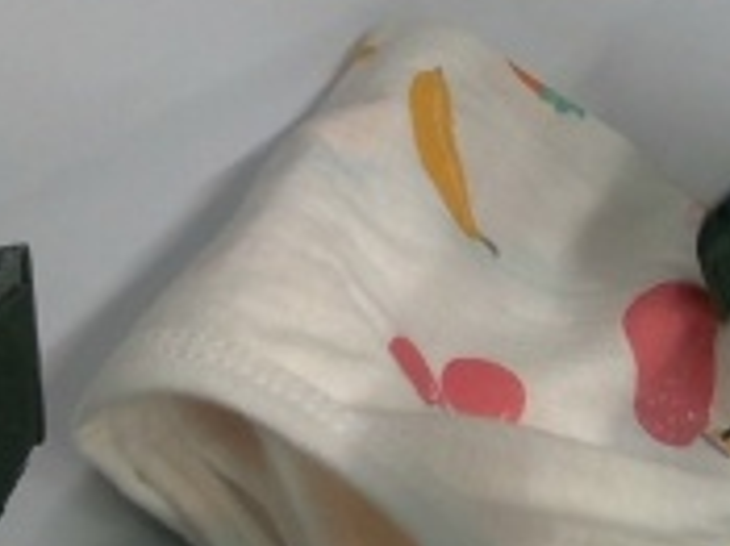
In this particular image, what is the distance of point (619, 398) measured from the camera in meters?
0.173

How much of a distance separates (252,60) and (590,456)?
11.7 centimetres

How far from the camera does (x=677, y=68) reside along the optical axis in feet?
0.995

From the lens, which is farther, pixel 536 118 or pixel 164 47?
pixel 536 118

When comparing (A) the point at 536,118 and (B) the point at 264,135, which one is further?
(A) the point at 536,118

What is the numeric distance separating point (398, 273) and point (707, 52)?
21.1 cm

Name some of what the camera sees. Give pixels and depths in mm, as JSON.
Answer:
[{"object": "cloth", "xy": [477, 281], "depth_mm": 178}]

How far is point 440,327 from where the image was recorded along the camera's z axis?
0.163m

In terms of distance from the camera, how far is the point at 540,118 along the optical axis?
0.727ft

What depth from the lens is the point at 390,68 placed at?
0.647 ft

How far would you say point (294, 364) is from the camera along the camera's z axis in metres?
0.124

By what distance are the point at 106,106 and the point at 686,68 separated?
0.207 m

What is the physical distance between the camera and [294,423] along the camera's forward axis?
116 millimetres

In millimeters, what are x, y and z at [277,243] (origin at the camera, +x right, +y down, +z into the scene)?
(-14, -5, 140)

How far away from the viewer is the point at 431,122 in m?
0.186

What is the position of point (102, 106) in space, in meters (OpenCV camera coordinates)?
(-0.053, -0.034, 0.178)

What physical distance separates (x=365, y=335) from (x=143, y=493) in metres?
0.040

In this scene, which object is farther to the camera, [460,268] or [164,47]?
[164,47]
